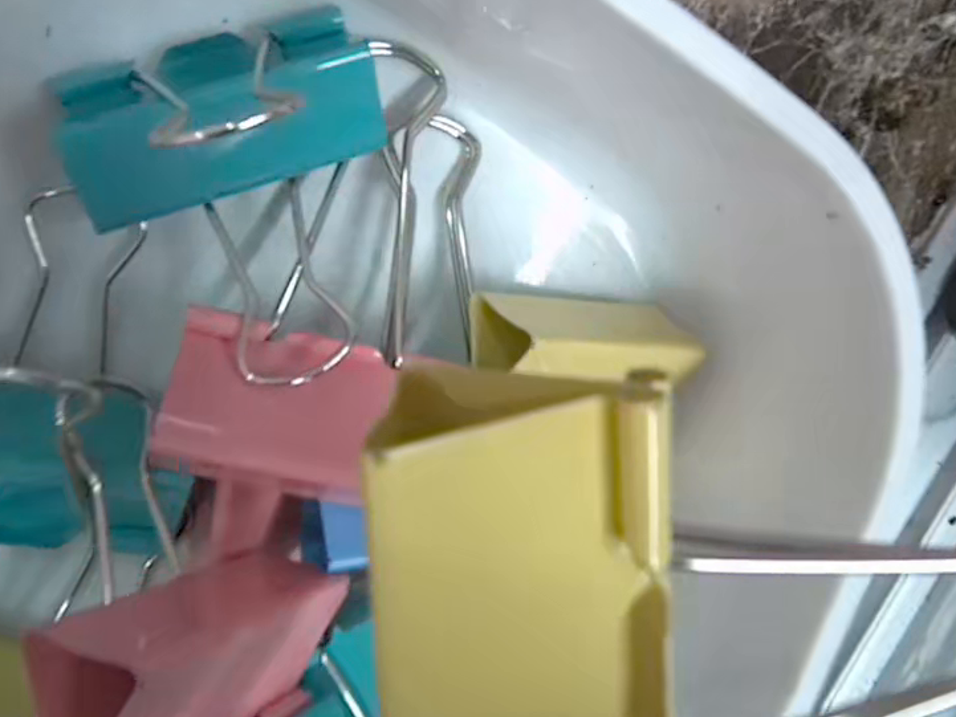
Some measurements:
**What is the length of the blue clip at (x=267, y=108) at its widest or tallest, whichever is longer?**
4.9 cm

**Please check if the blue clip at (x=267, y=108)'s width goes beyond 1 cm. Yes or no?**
yes

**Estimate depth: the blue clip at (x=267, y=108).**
14.5 cm

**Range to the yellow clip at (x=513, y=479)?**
7.3 cm

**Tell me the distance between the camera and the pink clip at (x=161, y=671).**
12.0 cm

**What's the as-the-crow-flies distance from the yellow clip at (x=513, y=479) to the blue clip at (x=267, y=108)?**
9.3 cm

